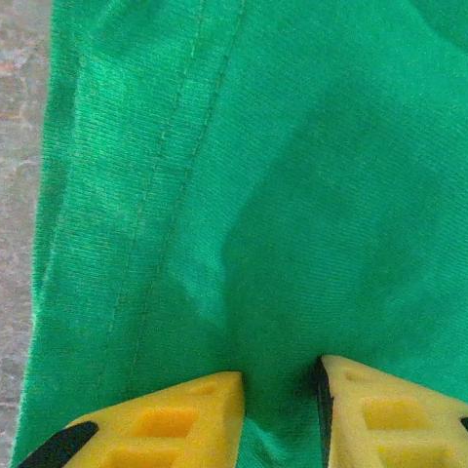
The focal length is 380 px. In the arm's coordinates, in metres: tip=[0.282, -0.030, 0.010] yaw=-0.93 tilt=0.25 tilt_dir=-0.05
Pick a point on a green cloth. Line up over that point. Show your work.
Green cloth: pixel (288, 182)
Spot straight below the gripper: (277, 376)
Offset right in the image: about 0.004 m
Offset up in the image: about 0.047 m
Image right, in the arm's axes = (cos(yaw), sin(yaw)) = (cos(-0.93), sin(-0.93)) = (0.598, -0.802)
Image up, in the arm's axes = (-sin(yaw), cos(yaw)) = (0.802, 0.598)
Move = offset right * image right + offset up * image up = 0.004 * (0.598, -0.802) + 0.047 * (0.802, 0.598) = (0.040, 0.025) m
New position = tip + move = (0.282, -0.030) + (0.040, 0.025) = (0.322, -0.005) m
Length of the move = sqrt(0.040^2 + 0.025^2) = 0.047 m
Lined up already (within 0.02 m)? 0.047 >= 0.02, so no
